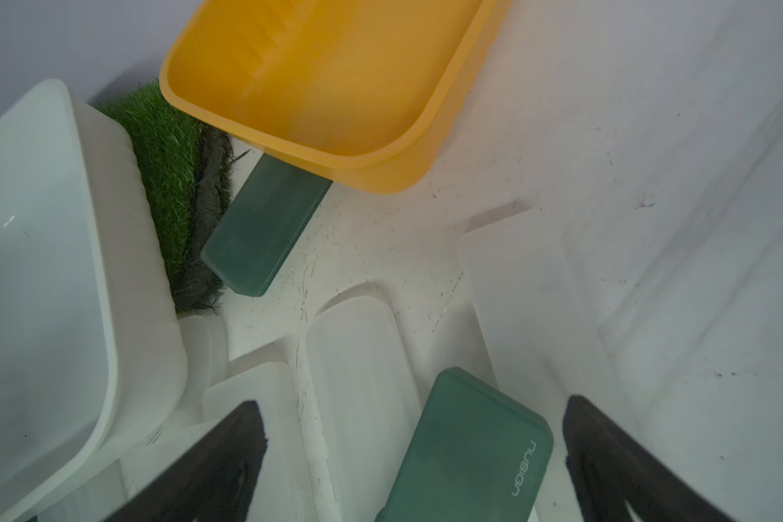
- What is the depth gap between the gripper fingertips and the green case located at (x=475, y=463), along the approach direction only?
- Approximately 4.3 cm.
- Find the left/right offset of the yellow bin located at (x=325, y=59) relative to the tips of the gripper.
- Left 9.1 cm.
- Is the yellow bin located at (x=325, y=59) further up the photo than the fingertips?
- Yes.
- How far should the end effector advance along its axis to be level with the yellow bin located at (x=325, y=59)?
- Approximately 31.2 cm.
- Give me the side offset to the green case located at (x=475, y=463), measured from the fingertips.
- Right 3.7 cm.
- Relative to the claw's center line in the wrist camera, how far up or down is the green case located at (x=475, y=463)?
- Down 9.8 cm.
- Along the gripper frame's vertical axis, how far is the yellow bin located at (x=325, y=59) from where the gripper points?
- Up 9.5 cm.
